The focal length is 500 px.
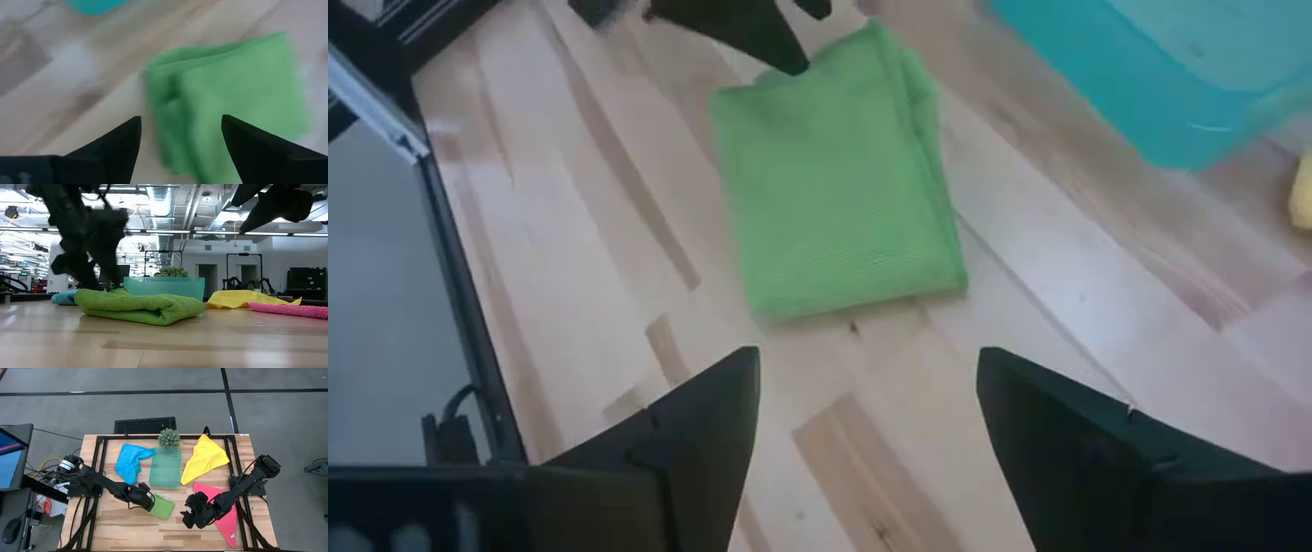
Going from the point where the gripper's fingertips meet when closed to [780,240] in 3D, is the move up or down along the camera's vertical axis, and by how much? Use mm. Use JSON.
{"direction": "up", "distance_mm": 38}

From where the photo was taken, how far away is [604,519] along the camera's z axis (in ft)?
0.15

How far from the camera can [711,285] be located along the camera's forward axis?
28.6 centimetres

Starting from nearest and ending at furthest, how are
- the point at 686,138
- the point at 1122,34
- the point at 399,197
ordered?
1. the point at 1122,34
2. the point at 686,138
3. the point at 399,197

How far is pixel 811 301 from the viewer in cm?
24.9

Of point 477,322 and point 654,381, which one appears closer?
point 654,381

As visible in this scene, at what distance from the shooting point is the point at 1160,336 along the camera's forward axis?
0.21 metres

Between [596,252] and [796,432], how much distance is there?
0.587 ft

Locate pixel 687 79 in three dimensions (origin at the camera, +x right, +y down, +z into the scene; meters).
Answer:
(-0.094, -0.139, 0.346)

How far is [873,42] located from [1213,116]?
16.1 cm

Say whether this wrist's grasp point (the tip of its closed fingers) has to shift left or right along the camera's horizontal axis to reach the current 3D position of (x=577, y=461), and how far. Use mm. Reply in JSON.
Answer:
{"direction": "left", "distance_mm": 40}

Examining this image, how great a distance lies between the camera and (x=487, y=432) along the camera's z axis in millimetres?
299

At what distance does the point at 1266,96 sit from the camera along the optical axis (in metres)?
0.17

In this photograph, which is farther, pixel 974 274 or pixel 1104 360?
pixel 974 274

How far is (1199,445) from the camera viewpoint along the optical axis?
63 millimetres

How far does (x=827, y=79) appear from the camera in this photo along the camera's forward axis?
27.9cm

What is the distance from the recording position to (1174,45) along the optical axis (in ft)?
0.82

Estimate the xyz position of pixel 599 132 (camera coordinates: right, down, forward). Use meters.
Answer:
(-0.159, -0.105, 0.355)

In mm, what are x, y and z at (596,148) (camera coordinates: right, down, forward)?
(-160, -93, 351)

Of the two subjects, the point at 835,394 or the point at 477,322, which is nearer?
the point at 835,394

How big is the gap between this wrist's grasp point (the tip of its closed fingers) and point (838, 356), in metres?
0.14

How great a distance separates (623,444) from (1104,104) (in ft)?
0.85

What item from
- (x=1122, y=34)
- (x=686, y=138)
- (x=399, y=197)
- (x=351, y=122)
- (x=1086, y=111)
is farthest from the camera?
(x=351, y=122)

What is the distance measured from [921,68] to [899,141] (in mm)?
63

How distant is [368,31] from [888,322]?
51.3cm

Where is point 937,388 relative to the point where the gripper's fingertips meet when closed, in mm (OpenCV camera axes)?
(43, 32, 123)

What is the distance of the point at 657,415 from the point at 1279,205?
266mm
